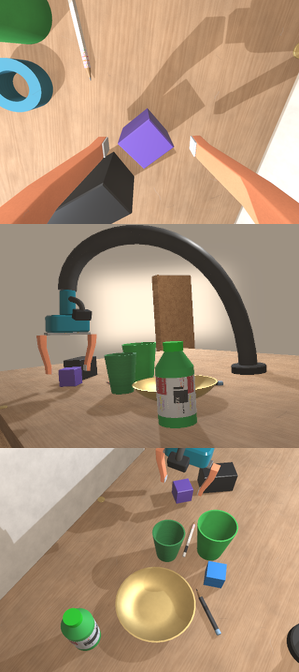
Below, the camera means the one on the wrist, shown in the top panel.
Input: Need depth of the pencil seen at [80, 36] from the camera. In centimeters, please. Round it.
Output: 13 cm
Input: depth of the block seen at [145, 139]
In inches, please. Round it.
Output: 5 in
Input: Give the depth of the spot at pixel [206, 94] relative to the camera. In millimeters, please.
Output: 168 mm
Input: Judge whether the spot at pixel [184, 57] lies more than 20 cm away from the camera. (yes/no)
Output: no
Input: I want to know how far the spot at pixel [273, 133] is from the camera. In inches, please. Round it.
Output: 17 in
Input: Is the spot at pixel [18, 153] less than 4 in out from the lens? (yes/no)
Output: no
